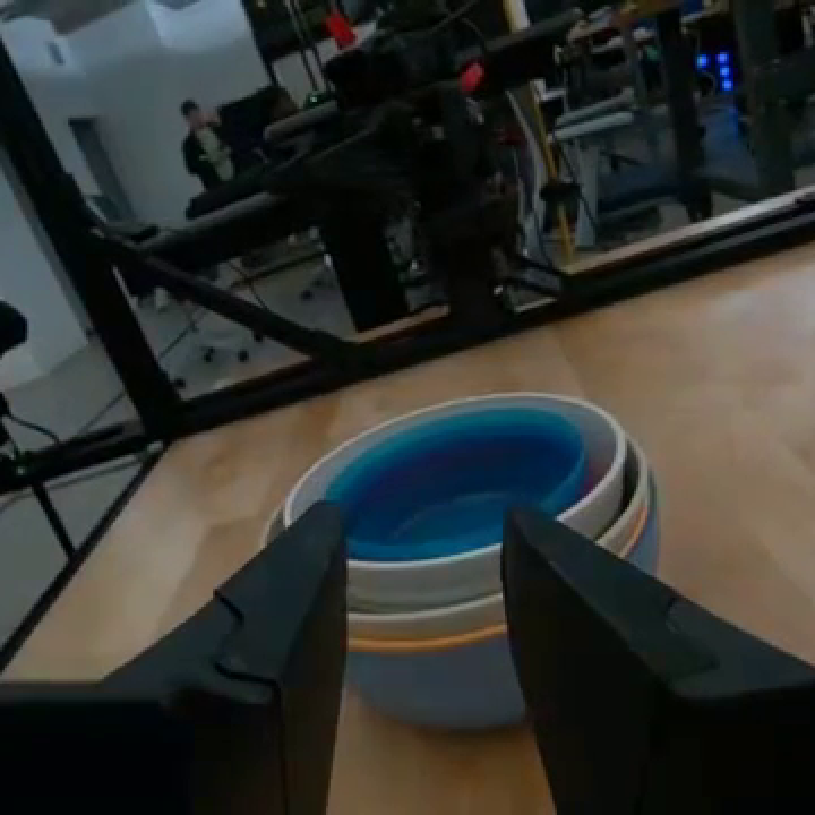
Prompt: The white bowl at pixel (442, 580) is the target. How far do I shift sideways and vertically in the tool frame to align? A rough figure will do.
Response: 3 cm to the right, 9 cm down

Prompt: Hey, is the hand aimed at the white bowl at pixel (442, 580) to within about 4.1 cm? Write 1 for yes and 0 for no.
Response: 0

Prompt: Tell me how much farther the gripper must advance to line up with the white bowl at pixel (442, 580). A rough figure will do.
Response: 13 cm

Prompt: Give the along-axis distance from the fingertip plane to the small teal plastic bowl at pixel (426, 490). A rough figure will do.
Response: 25 cm

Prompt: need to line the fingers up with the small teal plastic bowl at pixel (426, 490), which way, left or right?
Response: Right

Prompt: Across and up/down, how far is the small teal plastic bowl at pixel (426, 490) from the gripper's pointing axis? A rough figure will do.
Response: 3 cm to the right, 12 cm down

